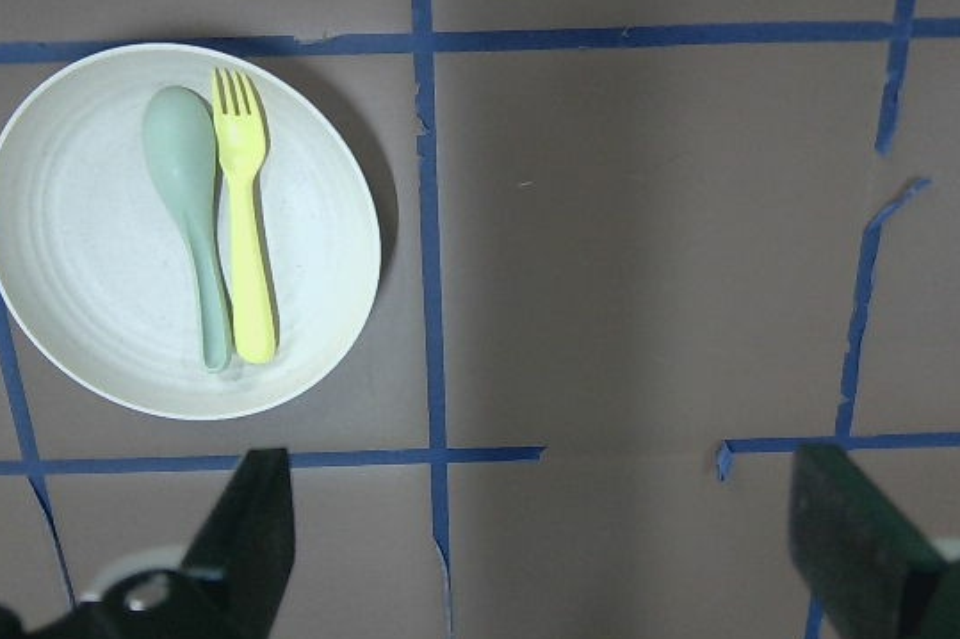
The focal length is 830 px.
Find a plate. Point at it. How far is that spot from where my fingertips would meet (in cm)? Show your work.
Where the fingertips would meet: pixel (539, 464), depth ≈ 15.9 cm
Plate: pixel (91, 269), depth ≈ 44.8 cm
Forward = object depth - fingertip depth = 44.8 - 15.9 = 28.9 cm
Right of the fingertips ≈ -22.0 cm
Down from the fingertips ≈ -3.5 cm
Straight-line distance = sqrt(forward^2 + right^2 + down^2) = sqrt(28.9^2 + (-22.0)^2 + (-3.5)^2) = 36.5 cm
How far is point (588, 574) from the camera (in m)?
0.521
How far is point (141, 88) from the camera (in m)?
0.419
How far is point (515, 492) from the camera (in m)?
0.500
